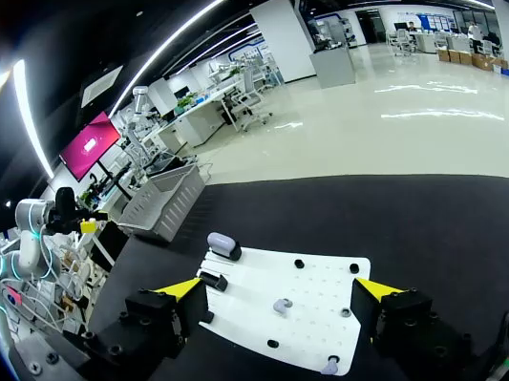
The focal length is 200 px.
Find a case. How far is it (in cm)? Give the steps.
Pixel: (223, 245)
Edge pixels: (207, 239), (241, 253)
Span in the image = √((241 - 207)² + (253 - 239)²) = 37 px
Real span ≈ 6.1 cm
Distance from the camera = focal length × real span / span in the image = 200 × 6.1 / 37 = 33.0 cm
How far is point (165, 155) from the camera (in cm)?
241.5
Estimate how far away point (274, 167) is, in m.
1.998
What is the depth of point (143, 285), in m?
0.393
